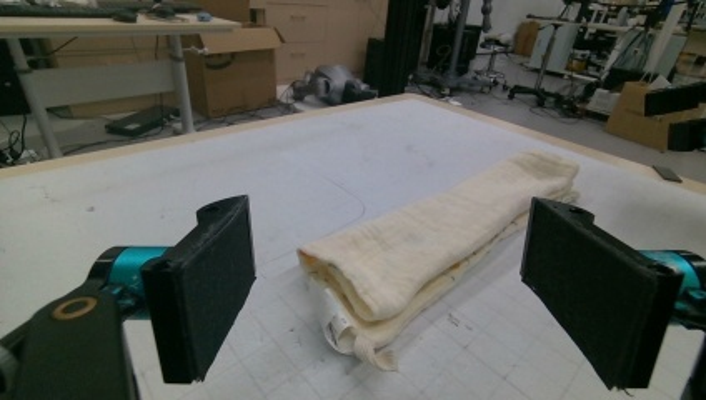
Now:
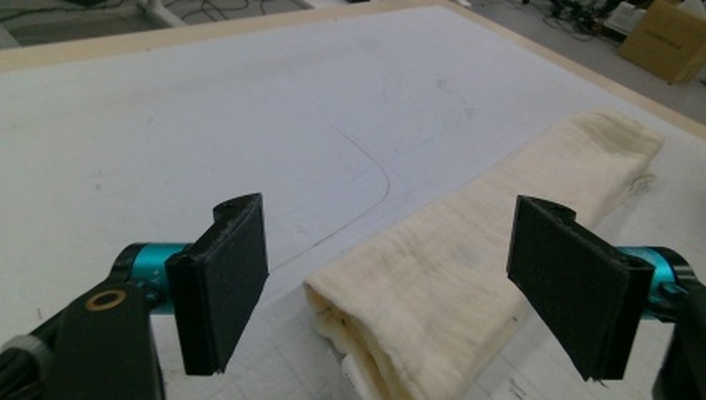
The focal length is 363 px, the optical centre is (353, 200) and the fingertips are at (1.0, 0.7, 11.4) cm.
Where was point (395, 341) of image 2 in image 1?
[359, 281]
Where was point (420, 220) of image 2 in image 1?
[381, 220]
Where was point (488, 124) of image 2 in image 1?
[445, 169]
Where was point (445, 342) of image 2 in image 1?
[394, 283]
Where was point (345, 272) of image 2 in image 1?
[326, 244]
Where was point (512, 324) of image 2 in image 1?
[449, 280]
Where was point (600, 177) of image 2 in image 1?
[526, 193]
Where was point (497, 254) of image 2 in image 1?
[436, 236]
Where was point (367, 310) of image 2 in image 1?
[341, 264]
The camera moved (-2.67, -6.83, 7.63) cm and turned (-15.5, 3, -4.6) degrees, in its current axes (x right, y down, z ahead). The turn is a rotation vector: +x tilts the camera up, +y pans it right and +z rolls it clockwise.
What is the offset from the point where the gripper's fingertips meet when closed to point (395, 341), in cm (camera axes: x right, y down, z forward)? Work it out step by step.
In image 1: (359, 281)
Lens distortion: small
Without the rotation = (359, 281) rotated by (15.5, -3, 4.6) degrees = (338, 181)
Disparity in y = 181 - 341 = -160 px
Pixels from centre = 181 - 200 = -19 px
Depth = (focal length * move down - pixels from centre * move ahead) / disparity = (363 * (-6.83) - (-19) * 7.63) / (-160) = (-2479.29 - (-144.97)) / (-160) = -2334.32 / (-160) = 14.6 cm
Right of the camera = (x - centre x) * depth / focal length = (395 - 353) * 14.6 / 363 = 1.7 cm
Down from the camera = (y - centre y) * depth / focal length = (341 - 200) * 14.6 / 363 = 5.7 cm
From the fingertips = (right, down, depth) - fingertips = (1.7, 5.7, 14.6) - (1.0, 0.7, 11.4) = (0.7, 5.0, 3.2) cm
Would the fingertips close on that exact spot? no
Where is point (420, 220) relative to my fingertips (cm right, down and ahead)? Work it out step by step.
In image 1: (381, 220)
Lens distortion: small
Without the rotation = (381, 220) rotated by (15.5, -3, 4.6) degrees = (365, 122)
Disparity in y = 122 - 220 = -98 px
Pixels from centre = 122 - 200 = -78 px
Depth = (focal length * move down - pixels from centre * move ahead) / disparity = (363 * (-6.83) - (-78) * 7.63) / (-98) = (-2479.29 - (-595.14)) / (-98) = -1884.15 / (-98) = 19.2 cm
Right of the camera = (x - centre x) * depth / focal length = (420 - 353) * 19.2 / 363 = 3.5 cm
Down from the camera = (y - centre y) * depth / focal length = (220 - 200) * 19.2 / 363 = 1.1 cm
From the fingertips = (right, down, depth) - fingertips = (3.5, 1.1, 19.2) - (1.0, 0.7, 11.4) = (2.5, 0.4, 7.8) cm
Would the fingertips close on that exact spot? no
